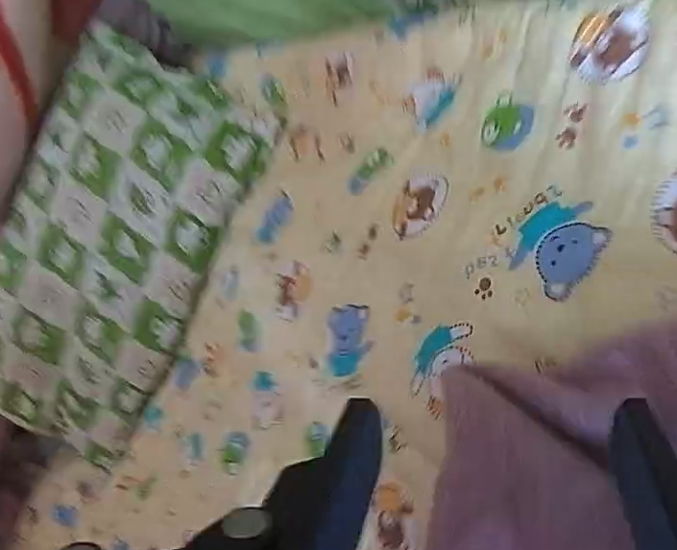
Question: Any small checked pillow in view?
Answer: yes

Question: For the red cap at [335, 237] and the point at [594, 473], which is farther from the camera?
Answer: no red cap visible

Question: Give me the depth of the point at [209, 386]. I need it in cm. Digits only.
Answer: 38.5

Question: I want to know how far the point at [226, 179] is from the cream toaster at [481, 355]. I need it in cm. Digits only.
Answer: not in the image

